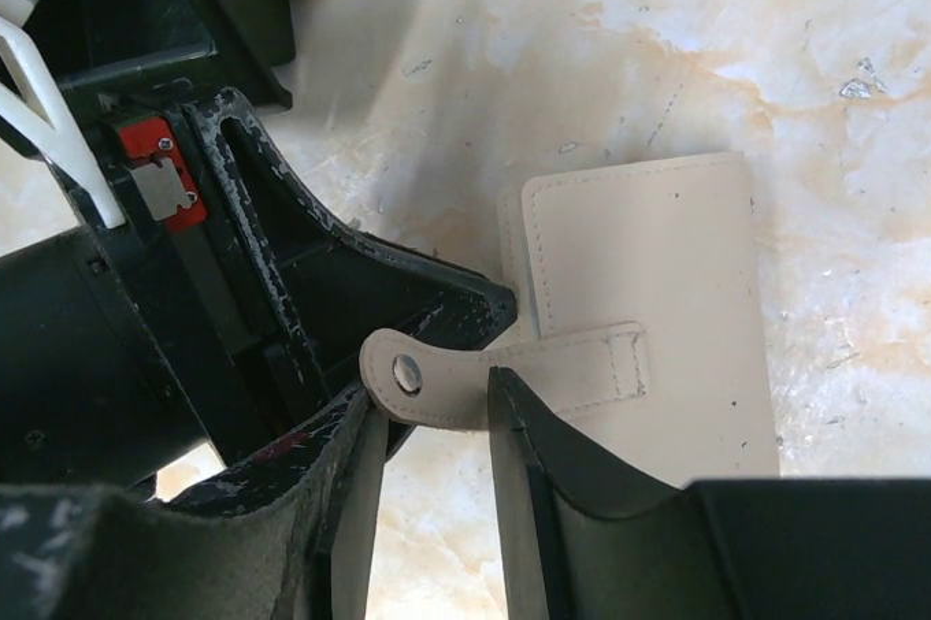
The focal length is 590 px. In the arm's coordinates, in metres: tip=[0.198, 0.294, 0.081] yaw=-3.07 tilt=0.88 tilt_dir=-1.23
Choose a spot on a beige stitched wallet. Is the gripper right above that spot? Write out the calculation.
Beige stitched wallet: pixel (630, 251)
Going straight down, the gripper lands at: (439, 376)
Error right in the picture ≈ 0.045 m
Error up in the picture ≈ 0.032 m
Picture right, in the arm's axes = (cos(yaw), sin(yaw)) = (cos(-3.07), sin(-3.07)) = (-0.997, -0.072)
Picture up, in the arm's axes = (-sin(yaw), cos(yaw)) = (0.072, -0.997)
Move = error right * picture right + error up * picture up = 0.045 * (-0.997, -0.072) + 0.032 * (0.072, -0.997) = (-0.043, -0.035) m
Target = tip + move = (0.198, 0.294) + (-0.043, -0.035) = (0.155, 0.259) m
Length of the move = sqrt((-0.043)^2 + (-0.035)^2) = 0.055 m
Lined up (within 0.02 m)? 0.055 >= 0.02, so no
